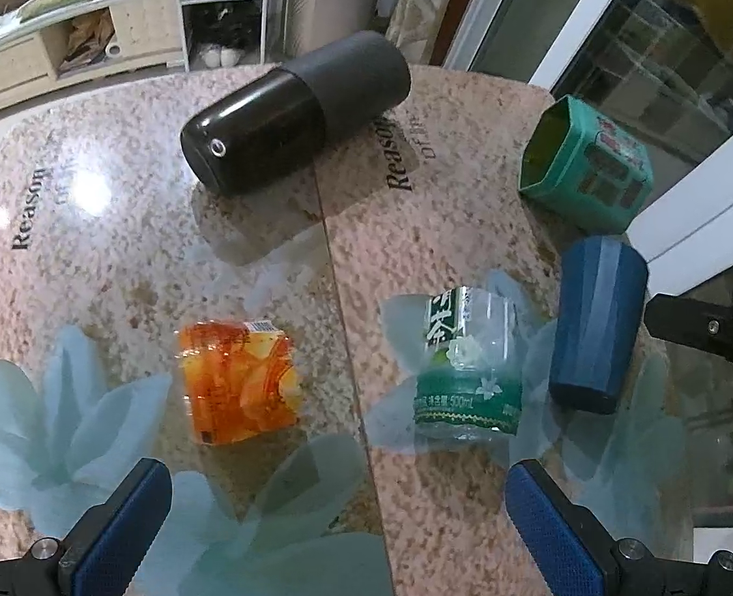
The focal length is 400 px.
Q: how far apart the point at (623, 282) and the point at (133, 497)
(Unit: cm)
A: It comes to 30.3 cm.
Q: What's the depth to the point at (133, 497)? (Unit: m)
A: Maybe 0.079 m.
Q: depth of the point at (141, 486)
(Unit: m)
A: That's 0.084 m.
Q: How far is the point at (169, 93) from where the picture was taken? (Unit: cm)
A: That's 31.9 cm.
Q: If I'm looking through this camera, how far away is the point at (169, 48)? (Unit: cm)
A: It's 123.4 cm away.
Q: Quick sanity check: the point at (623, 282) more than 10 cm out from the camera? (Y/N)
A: Y
